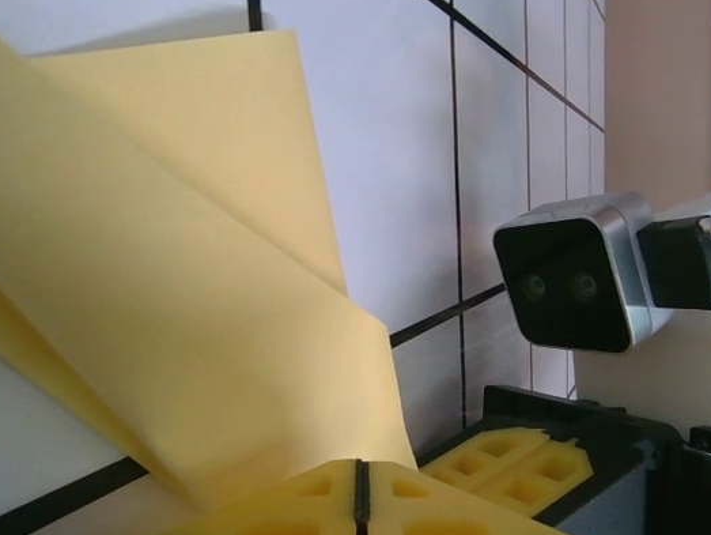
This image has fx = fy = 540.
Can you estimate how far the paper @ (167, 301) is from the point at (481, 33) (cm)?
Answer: 17.6 cm
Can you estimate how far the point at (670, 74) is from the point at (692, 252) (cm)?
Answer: 50.3 cm
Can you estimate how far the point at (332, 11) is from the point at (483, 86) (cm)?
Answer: 10.5 cm
